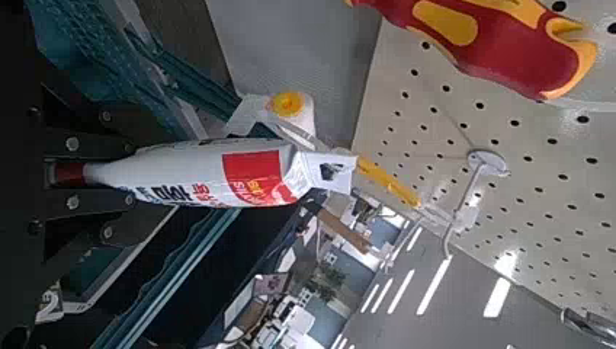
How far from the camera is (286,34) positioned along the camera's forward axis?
0.363 metres

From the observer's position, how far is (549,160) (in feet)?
0.823

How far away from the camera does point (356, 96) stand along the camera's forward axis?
0.379 m

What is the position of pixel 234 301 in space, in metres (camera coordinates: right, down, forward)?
(-0.350, 0.575, 1.461)

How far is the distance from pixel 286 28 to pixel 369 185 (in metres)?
0.302

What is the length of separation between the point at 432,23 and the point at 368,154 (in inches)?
11.58

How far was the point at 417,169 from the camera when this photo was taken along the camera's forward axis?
0.375 metres

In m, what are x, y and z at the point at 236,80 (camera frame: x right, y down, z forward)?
(-0.129, -0.170, 0.549)

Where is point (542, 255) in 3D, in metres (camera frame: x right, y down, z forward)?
(0.268, 0.089, 0.361)

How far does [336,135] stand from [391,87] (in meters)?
0.192

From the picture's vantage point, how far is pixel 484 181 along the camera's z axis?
31.8 centimetres

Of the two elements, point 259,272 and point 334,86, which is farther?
point 259,272

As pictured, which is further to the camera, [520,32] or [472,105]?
[472,105]

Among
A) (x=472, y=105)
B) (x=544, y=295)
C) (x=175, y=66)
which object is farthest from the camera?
(x=544, y=295)

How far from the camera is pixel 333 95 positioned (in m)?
0.404

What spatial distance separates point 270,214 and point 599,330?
146.0 centimetres

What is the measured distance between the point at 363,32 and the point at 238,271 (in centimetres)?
138.3

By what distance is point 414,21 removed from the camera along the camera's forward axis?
0.127m

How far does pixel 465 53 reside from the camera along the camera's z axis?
0.395 ft

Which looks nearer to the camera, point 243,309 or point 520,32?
point 520,32

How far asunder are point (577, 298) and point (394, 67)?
38.0cm

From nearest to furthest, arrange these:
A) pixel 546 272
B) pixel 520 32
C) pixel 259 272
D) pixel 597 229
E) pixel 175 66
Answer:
pixel 520 32
pixel 175 66
pixel 597 229
pixel 546 272
pixel 259 272

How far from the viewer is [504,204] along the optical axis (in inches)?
12.89
